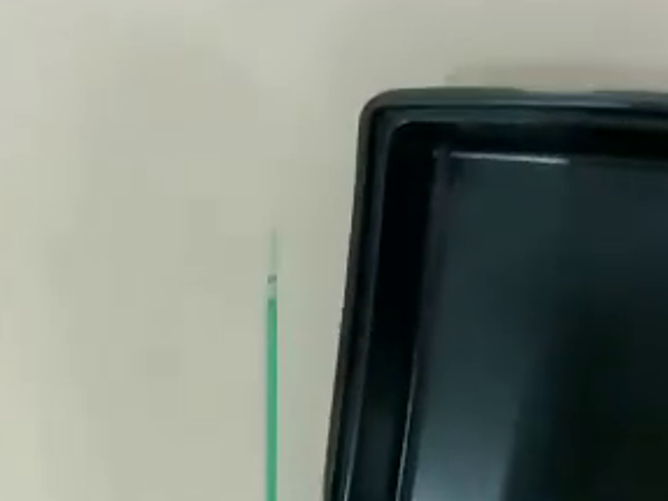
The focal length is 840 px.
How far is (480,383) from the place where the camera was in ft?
0.85

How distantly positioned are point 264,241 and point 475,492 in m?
0.12

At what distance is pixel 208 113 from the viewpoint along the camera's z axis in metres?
0.34

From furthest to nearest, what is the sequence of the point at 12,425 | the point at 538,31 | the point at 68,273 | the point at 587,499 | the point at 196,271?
the point at 12,425
the point at 68,273
the point at 196,271
the point at 538,31
the point at 587,499

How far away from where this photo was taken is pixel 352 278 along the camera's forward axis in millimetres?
252

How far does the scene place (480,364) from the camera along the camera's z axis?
259 millimetres

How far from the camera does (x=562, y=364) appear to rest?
24.4 centimetres

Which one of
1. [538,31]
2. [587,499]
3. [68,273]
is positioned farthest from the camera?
[68,273]

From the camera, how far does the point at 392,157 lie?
0.837 feet

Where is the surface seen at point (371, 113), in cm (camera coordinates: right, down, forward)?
(1.2, -4.2, 25.2)

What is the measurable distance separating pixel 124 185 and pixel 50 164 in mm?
62

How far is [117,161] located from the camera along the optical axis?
37.0 centimetres

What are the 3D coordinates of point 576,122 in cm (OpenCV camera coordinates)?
(6.6, -3.6, 22.0)

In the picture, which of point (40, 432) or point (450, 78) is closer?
point (450, 78)

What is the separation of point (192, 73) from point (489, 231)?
0.503 ft

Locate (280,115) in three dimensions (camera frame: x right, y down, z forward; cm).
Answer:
(-2.0, -5.2, 31.5)

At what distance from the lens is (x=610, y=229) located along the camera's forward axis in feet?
0.78

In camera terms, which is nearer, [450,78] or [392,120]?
[392,120]

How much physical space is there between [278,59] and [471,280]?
119 mm

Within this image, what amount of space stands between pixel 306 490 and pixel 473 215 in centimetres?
12.0

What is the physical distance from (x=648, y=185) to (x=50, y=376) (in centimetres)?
29.6

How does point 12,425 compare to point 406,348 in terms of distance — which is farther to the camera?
point 12,425

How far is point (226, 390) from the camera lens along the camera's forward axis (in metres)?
0.32
